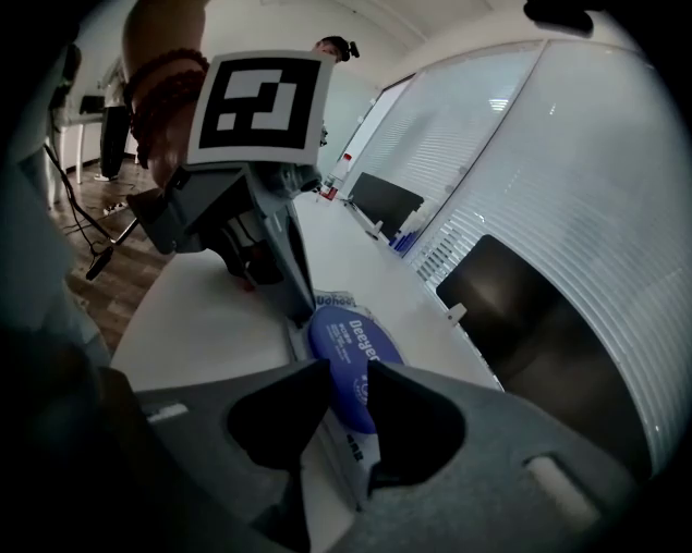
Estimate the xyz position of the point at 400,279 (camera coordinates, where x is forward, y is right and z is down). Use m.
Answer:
(0.439, 0.150, 0.008)

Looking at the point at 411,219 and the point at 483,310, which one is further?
the point at 411,219

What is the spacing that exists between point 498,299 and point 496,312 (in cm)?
3.2

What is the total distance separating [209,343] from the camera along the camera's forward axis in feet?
0.325

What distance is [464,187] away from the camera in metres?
0.462

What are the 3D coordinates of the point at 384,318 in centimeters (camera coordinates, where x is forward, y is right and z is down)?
(25.5, 6.1, 6.7)

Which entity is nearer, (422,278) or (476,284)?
(476,284)

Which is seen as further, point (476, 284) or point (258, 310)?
point (476, 284)

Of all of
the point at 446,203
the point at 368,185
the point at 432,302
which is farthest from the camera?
the point at 368,185

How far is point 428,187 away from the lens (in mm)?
609

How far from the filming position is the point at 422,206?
571 mm

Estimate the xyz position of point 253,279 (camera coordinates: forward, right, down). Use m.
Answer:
(0.116, -0.071, 0.002)

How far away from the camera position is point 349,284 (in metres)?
0.284

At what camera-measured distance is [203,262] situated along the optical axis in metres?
0.148

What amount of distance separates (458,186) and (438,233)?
196 millimetres

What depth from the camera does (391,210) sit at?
746mm

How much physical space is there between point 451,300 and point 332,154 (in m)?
2.424

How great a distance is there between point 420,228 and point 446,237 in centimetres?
11.4

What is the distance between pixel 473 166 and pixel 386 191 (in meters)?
0.457

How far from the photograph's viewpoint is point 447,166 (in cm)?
53.6

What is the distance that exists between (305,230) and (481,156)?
26.19 inches

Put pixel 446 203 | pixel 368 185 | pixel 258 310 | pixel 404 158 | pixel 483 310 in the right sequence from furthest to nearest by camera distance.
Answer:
1. pixel 368 185
2. pixel 404 158
3. pixel 446 203
4. pixel 483 310
5. pixel 258 310

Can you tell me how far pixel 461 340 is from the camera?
343 mm
